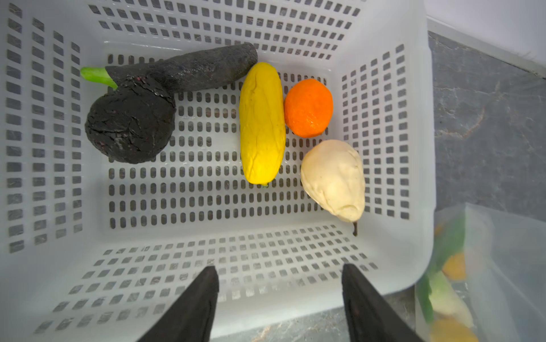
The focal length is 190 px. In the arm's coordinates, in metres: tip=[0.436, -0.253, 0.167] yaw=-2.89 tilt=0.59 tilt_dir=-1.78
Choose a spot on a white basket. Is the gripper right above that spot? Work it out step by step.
White basket: pixel (91, 282)
Going straight down, the gripper lands at: (240, 221)
Error right in the image ≈ -0.121 m
Error up in the image ≈ -0.028 m
Image right, in the arm's axes = (cos(yaw), sin(yaw)) = (cos(-2.89), sin(-2.89)) = (-0.969, -0.249)
Image up, in the arm's axes = (-sin(yaw), cos(yaw)) = (0.249, -0.969)
Move = error right × image right + error up × image up = -0.121 × (-0.969, -0.249) + (-0.028) × (0.249, -0.969) = (0.110, 0.057) m
New position = tip + move = (0.436, -0.253) + (0.110, 0.057) = (0.546, -0.196) m
Distance to move = √(0.110² + 0.057²) = 0.124 m
Lined up (within 0.02 m)? 0.124 ≥ 0.02, so no
